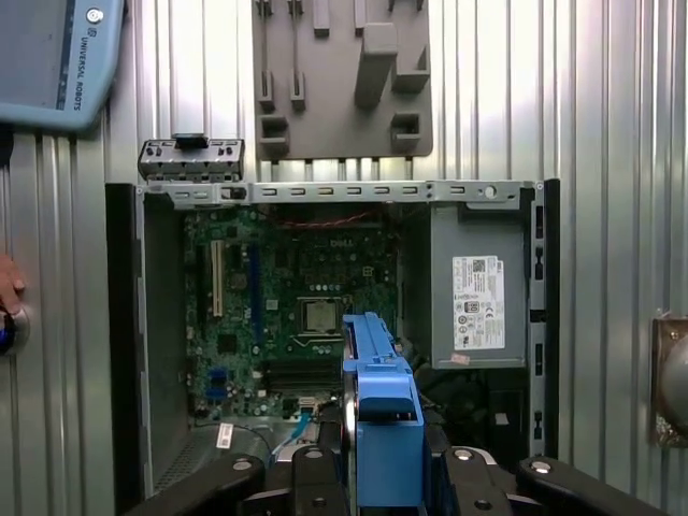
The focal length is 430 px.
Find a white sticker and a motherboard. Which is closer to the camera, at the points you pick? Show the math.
White sticker: at (478, 274), depth: about 35.2 cm
Motherboard: at (273, 282), depth: about 49.4 cm
Comparison: 35.2 < 49.4
Closer to the camera: white sticker
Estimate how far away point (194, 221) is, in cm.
48.8
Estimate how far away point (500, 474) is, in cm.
10.9
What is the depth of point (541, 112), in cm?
50.8
